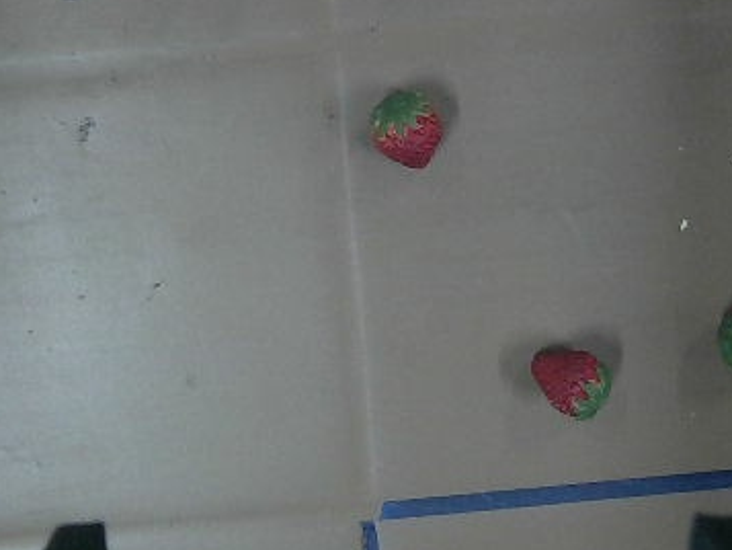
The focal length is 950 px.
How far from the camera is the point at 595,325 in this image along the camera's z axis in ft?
1.579

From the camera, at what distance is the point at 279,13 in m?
0.433

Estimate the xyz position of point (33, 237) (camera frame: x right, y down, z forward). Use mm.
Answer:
(-160, -18, 453)

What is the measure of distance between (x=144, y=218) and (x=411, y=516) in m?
0.205

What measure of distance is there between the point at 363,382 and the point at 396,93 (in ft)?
0.476

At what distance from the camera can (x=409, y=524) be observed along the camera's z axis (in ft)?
1.654

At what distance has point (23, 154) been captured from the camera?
0.443 metres

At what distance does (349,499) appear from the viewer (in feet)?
1.635

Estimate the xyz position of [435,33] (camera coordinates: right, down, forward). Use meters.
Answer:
(0.033, -0.113, 0.440)

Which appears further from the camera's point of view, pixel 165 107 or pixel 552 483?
pixel 552 483

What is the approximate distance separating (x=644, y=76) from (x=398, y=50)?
0.117 meters

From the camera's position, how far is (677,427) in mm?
498

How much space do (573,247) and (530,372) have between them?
0.220 ft

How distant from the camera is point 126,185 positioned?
45.0cm

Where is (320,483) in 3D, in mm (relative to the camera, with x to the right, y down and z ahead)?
(-23, 106, 495)

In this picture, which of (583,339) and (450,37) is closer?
(450,37)

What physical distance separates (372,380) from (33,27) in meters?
0.235

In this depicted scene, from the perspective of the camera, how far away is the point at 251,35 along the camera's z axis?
435mm

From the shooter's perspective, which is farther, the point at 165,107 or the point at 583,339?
the point at 583,339

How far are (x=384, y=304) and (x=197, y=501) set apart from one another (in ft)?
0.461

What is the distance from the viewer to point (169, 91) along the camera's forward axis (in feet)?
1.442
